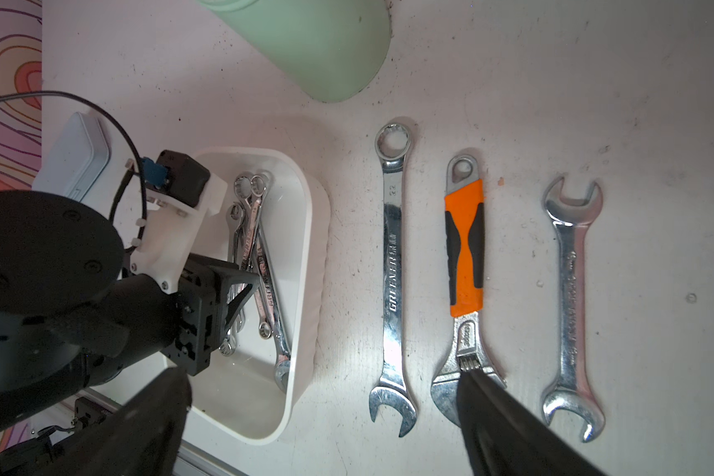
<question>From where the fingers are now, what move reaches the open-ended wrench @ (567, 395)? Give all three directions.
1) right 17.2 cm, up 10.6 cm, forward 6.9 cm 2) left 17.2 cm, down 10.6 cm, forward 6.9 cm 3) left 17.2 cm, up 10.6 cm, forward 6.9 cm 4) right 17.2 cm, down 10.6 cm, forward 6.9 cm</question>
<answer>4</answer>
